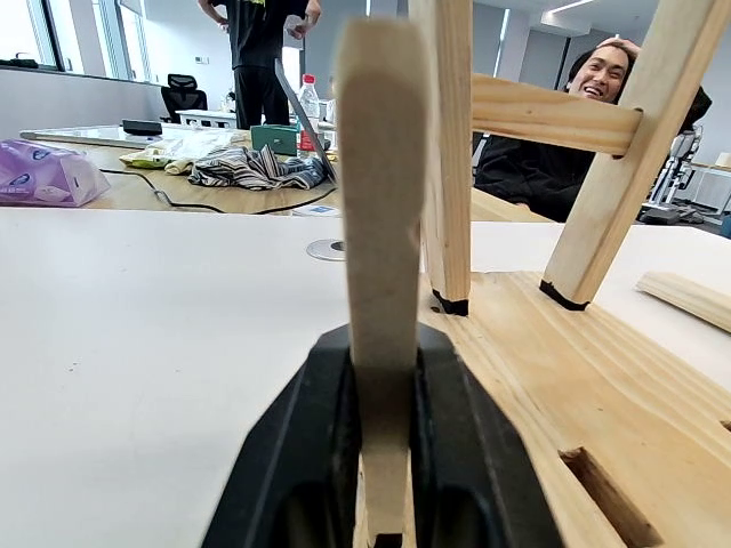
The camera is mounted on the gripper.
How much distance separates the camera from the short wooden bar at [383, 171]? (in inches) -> 2 inches
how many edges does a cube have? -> 12 edges
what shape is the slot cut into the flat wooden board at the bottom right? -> it's a long, narrow rectangle.
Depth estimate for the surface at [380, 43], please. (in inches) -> 2 inches
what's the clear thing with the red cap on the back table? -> a plastic bottle
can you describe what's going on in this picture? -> a gripper is holding a piece of wood upright over a white table, next to a partly assembled wooden frame. behind it there's a cluttered desk, a person in black standing, and another person smiling with a hand on their head. it looks like a bright office or lab.
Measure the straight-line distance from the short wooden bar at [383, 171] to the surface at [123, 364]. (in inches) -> 7 inches
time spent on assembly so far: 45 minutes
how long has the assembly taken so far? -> it has taken 45 minutes so far.
